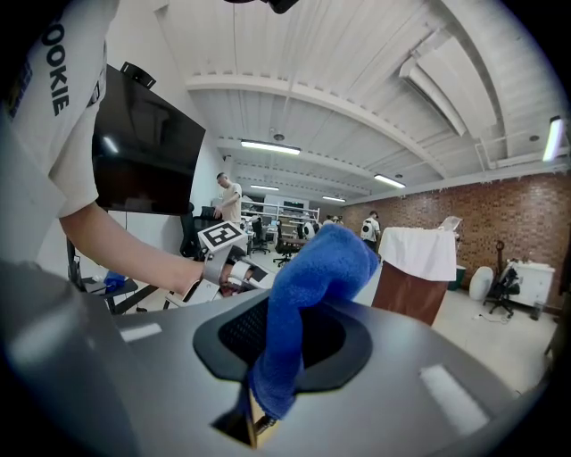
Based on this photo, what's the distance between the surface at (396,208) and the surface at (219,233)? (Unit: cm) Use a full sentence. The Euclidean distance from the surface at (396,208) to the surface at (219,233) measures 529.4 cm.
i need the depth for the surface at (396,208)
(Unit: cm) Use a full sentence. In camera coordinates, the surface at (396,208) has a depth of 381.2 cm.
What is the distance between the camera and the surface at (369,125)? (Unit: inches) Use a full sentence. Along the camera's viewing axis, the surface at (369,125) is 64.3 in out.
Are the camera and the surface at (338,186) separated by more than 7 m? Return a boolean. False
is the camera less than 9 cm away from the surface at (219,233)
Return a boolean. False
